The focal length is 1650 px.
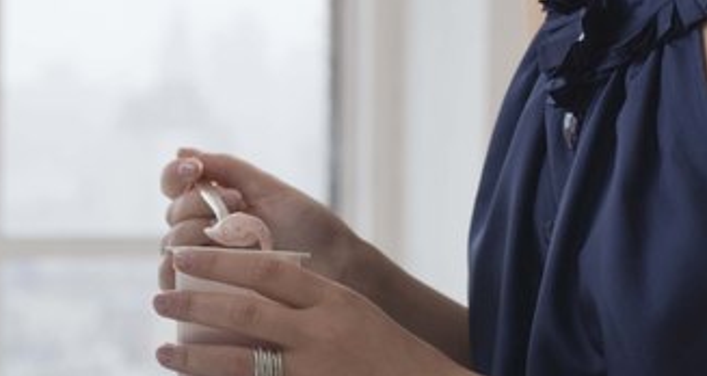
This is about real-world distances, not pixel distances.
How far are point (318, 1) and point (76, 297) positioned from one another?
603mm

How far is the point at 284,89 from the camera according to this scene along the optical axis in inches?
103

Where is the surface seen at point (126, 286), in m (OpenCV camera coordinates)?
(-0.35, 0.15, 2.55)

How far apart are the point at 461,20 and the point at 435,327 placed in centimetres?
88

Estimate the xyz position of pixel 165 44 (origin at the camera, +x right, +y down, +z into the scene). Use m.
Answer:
(-0.29, -0.22, 2.56)

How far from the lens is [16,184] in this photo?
2.47 meters

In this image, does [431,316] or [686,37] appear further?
[431,316]

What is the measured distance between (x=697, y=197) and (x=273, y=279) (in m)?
0.28

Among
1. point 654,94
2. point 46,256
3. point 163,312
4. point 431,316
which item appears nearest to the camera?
point 163,312

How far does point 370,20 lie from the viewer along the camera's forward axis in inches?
101

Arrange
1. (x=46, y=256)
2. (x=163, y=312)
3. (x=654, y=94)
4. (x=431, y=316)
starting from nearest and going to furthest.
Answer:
1. (x=163, y=312)
2. (x=654, y=94)
3. (x=431, y=316)
4. (x=46, y=256)

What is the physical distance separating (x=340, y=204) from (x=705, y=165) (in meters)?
1.57

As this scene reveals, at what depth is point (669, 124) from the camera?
1108mm

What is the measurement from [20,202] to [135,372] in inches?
12.8

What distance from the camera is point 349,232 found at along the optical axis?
1.42 meters

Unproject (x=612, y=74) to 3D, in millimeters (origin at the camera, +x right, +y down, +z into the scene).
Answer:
(182, -80, 1186)

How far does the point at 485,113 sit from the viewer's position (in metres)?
2.14

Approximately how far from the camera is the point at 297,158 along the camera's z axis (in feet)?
8.56

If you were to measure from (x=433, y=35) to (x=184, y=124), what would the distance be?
17.3 inches

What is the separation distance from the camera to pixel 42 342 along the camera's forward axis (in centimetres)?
250

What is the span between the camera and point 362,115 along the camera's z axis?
2580 mm

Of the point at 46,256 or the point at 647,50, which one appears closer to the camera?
the point at 647,50
